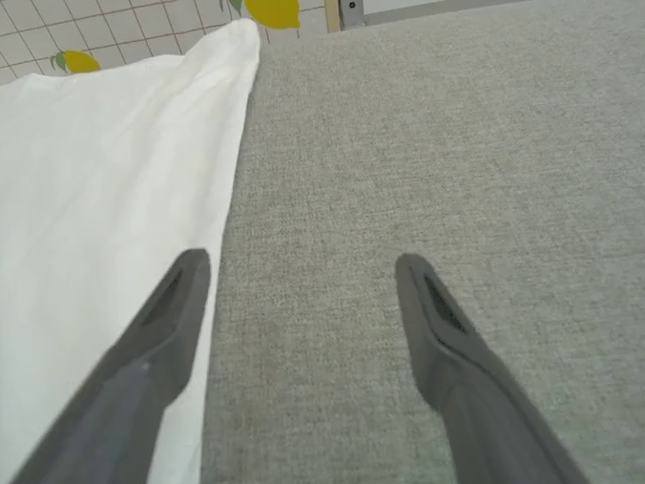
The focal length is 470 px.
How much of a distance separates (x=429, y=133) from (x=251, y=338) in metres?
0.103

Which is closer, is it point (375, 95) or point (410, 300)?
point (410, 300)

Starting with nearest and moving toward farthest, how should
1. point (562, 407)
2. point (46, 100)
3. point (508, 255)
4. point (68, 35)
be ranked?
point (562, 407) → point (508, 255) → point (46, 100) → point (68, 35)

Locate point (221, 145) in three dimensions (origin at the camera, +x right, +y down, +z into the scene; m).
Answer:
(-0.041, -0.039, 0.186)

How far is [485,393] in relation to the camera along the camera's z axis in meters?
0.076

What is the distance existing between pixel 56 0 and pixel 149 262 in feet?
2.433

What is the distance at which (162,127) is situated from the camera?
0.206m

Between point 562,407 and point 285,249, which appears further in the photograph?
point 285,249

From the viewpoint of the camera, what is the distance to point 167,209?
0.530 feet

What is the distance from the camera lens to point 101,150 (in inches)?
7.99

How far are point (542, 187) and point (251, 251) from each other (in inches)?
3.76

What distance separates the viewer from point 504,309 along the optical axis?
0.130m

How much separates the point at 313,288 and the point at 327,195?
3.8 cm

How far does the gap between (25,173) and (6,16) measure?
694 millimetres

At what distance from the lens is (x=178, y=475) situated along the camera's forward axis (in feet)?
0.340

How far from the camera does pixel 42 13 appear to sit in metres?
0.684

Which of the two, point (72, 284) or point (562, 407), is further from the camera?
point (72, 284)

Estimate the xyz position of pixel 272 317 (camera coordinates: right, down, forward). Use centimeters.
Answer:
(-1.4, 2.1, 13.0)

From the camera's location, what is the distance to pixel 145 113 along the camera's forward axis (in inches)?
8.76

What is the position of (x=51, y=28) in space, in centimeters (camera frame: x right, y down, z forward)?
(-43.8, -34.6, 70.3)

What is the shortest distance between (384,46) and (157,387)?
8.57 inches

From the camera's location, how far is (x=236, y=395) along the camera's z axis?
0.392 feet

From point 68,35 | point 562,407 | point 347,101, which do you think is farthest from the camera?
point 68,35
